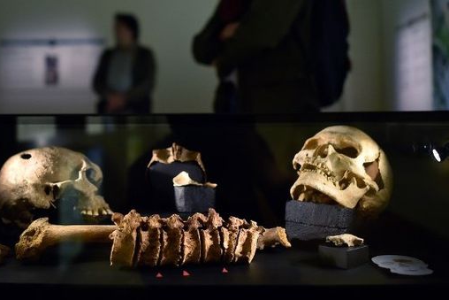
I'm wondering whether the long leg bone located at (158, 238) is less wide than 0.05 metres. Nope.
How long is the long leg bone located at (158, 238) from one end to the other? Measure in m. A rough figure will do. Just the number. 0.4
